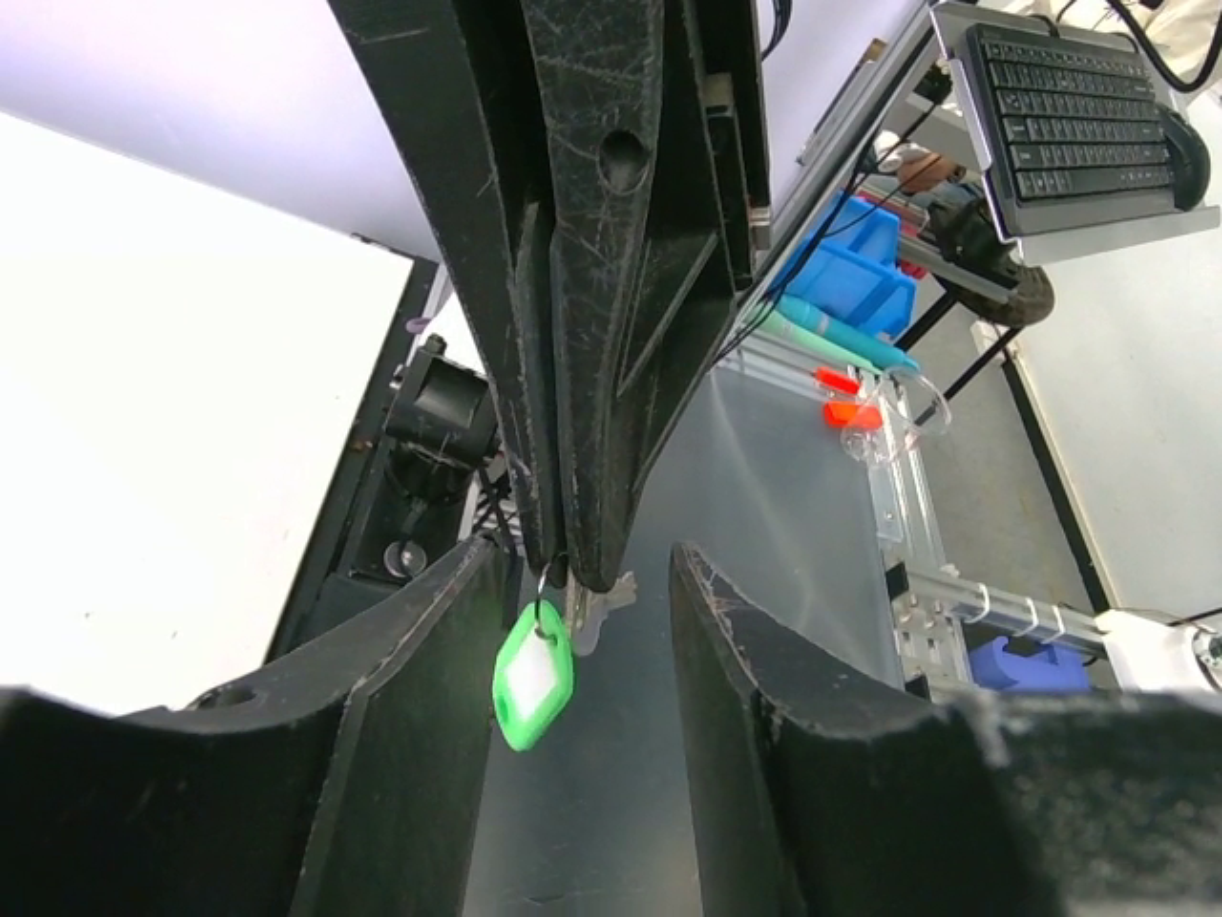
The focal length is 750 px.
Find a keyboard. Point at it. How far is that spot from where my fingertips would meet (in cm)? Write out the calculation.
Where the fingertips would meet: pixel (581, 553), depth: about 14.9 cm
Keyboard: pixel (1072, 125), depth: about 56.5 cm
Forward = object depth - fingertip depth = 56.5 - 14.9 = 41.6 cm
Right of the fingertips: about 35.9 cm
Down from the fingertips: about -27.7 cm
Straight-line distance = sqrt(forward^2 + right^2 + down^2) = sqrt(41.6^2 + 35.9^2 + (-27.7)^2) = 61.5 cm
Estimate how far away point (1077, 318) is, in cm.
253.2
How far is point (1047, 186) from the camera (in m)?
0.53
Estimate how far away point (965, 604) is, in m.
0.74
